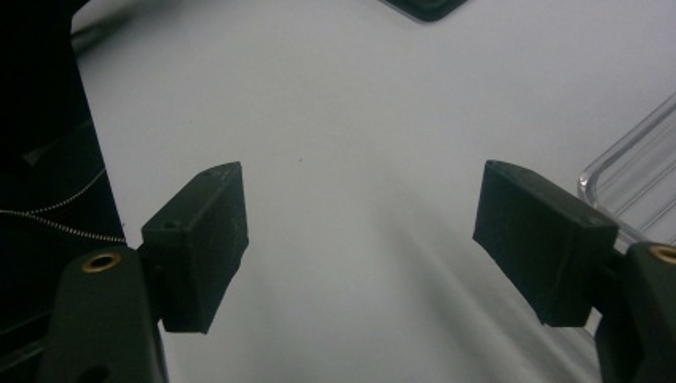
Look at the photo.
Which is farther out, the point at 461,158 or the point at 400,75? The point at 400,75.
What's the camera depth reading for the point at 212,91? 0.256 m.
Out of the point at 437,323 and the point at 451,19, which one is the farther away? The point at 451,19.
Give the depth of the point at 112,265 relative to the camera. 0.068 m.
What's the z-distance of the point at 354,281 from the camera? 0.160 m.
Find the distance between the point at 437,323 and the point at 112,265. 0.120 m.
